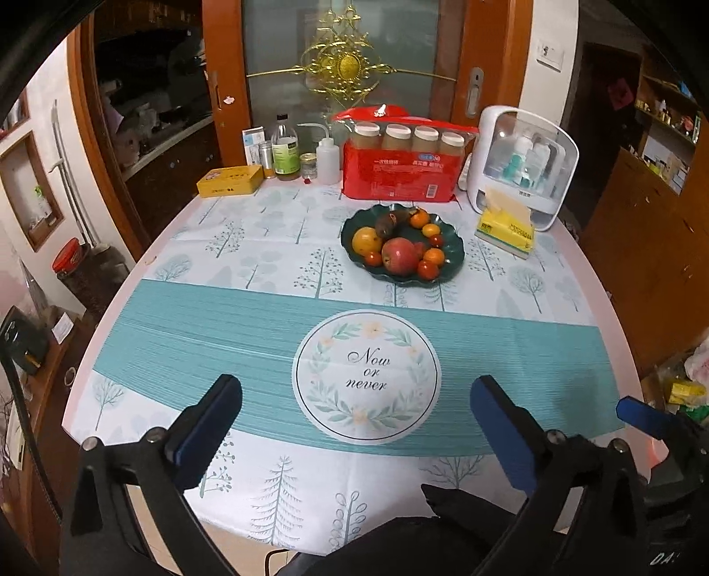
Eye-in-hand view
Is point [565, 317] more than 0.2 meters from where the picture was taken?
Yep
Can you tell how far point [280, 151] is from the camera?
About 0.636 meters
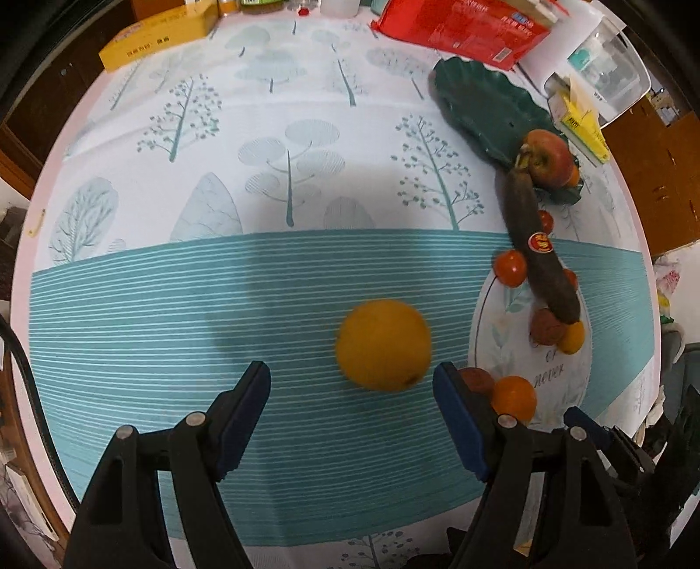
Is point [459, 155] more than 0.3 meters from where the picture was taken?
Nope
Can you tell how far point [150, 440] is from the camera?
About 0.062 meters
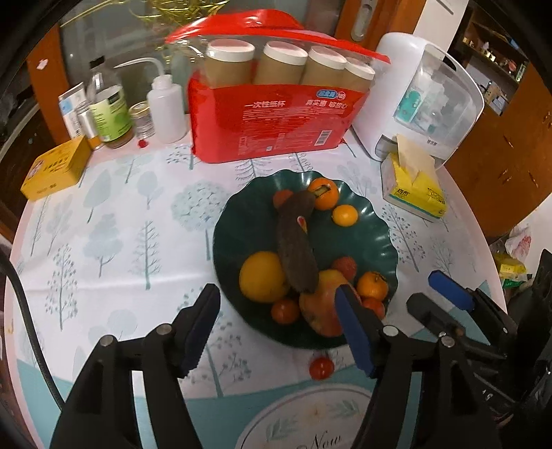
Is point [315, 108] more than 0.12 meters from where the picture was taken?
Yep
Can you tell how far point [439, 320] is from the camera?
About 0.101 meters
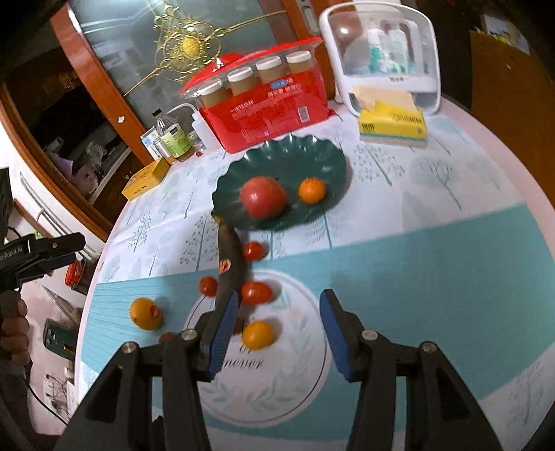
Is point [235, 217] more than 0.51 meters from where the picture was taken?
Nope
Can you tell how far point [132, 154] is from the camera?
About 1.394 meters
